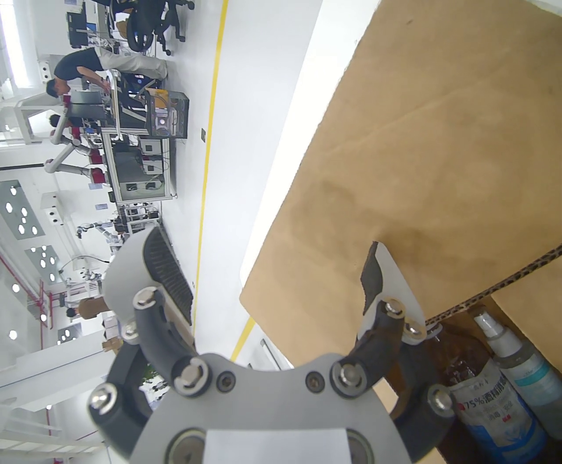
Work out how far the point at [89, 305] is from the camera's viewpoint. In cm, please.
About 380 centimetres.
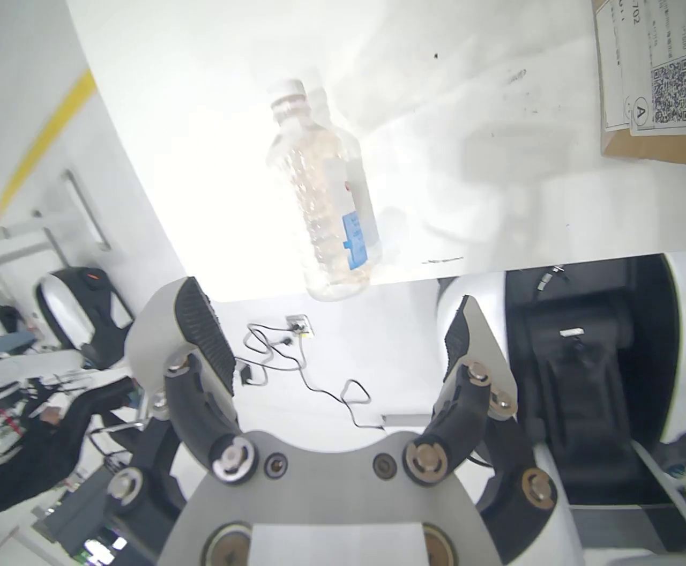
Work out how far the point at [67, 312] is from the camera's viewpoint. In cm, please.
About 139 centimetres.
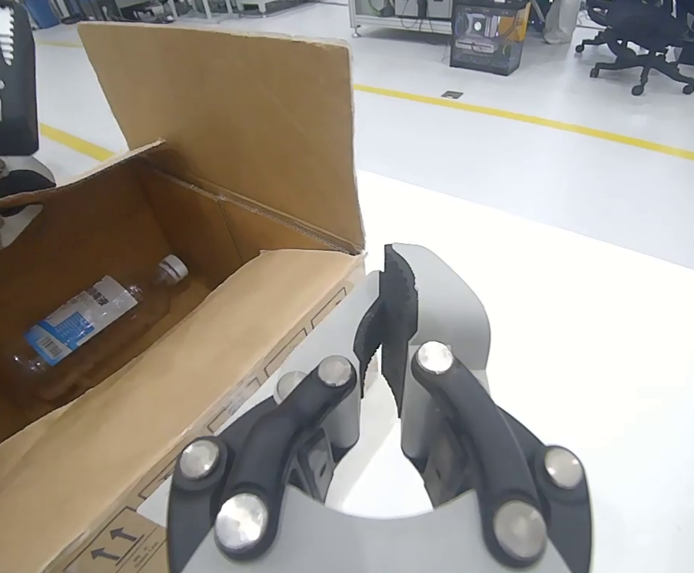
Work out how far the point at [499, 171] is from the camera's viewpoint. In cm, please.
About 159 centimetres.
